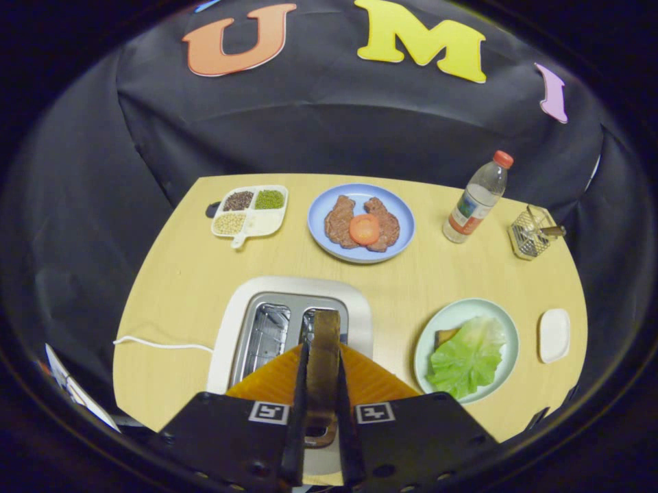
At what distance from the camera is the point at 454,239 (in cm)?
40.0

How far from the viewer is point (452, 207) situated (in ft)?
1.576

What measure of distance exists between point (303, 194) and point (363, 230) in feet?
0.632

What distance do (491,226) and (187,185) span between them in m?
0.972

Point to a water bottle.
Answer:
(477, 198)

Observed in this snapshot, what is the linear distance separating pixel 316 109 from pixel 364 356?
61.4 centimetres

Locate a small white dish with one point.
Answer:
(554, 334)

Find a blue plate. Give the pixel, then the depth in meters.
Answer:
(318, 205), 0.442 meters

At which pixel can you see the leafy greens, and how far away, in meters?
[469, 356], 0.233 meters

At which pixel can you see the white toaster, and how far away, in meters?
[359,298], 0.167 meters

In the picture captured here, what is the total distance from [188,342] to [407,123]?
2.492 ft

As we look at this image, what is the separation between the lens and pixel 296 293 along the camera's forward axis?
170mm

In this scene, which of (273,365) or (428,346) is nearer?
(273,365)

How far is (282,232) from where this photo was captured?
42.8cm

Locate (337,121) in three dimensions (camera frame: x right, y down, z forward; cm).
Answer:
(2.5, -38.9, 50.7)

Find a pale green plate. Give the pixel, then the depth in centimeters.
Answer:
(500,318), 27.5 centimeters

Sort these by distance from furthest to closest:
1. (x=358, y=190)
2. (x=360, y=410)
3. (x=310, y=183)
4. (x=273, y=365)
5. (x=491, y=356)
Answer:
(x=310, y=183) > (x=358, y=190) > (x=491, y=356) > (x=273, y=365) > (x=360, y=410)

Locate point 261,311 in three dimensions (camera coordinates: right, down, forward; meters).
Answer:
(-0.056, 0.062, 0.171)

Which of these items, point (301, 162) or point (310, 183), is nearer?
point (310, 183)

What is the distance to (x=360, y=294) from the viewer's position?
0.169 meters

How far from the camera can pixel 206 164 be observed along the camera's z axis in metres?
0.605

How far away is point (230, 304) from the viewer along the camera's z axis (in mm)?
165

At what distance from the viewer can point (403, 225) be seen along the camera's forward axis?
41.9 centimetres
